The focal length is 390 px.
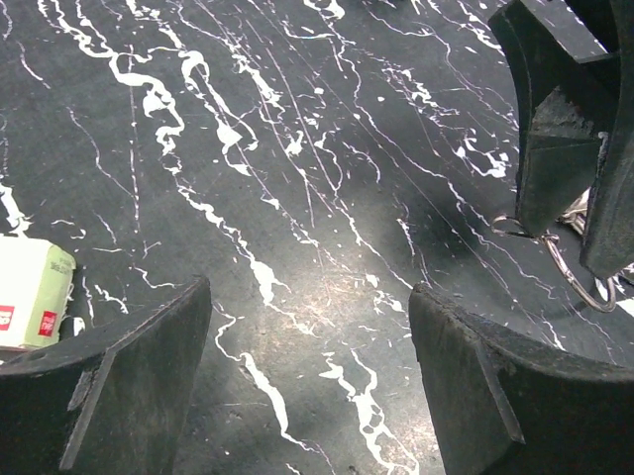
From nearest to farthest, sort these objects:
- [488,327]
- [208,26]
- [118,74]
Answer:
[488,327]
[118,74]
[208,26]

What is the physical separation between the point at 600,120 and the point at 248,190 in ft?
0.674

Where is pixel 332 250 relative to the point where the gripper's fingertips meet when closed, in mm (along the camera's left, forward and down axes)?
(-16, 105, -12)

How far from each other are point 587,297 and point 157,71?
0.343 meters

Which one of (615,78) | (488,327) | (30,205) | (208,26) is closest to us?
(488,327)

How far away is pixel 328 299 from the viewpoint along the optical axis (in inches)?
9.53

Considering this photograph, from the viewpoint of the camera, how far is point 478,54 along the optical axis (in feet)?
1.080

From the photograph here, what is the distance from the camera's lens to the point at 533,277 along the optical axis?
259mm

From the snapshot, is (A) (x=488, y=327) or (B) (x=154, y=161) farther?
(B) (x=154, y=161)

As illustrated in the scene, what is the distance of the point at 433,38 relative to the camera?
0.332 meters

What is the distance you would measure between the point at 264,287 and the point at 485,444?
0.173 metres

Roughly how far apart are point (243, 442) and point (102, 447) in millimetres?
151

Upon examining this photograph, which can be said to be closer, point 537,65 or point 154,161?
point 537,65

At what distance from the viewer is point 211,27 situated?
31.5cm

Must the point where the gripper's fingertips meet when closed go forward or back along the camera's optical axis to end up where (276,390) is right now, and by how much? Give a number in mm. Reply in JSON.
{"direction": "forward", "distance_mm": 71}

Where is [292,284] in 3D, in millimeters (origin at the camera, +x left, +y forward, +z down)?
(11, 244, 28)

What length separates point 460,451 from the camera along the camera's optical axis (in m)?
0.096

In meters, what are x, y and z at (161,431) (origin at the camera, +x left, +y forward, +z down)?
(0.040, 0.104, 0.052)

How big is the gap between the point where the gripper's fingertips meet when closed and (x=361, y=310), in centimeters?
10.1

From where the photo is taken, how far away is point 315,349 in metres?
0.231

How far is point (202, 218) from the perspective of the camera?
0.254 meters

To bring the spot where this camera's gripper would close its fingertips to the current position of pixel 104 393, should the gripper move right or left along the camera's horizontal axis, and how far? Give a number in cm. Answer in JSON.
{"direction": "left", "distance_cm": 3.9}

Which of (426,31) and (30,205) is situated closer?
(30,205)

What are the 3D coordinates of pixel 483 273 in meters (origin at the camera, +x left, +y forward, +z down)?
(-0.116, 0.257, 0.022)

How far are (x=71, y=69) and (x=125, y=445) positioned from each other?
30.0cm

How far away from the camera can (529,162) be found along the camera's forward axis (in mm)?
205

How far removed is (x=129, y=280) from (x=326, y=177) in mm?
144
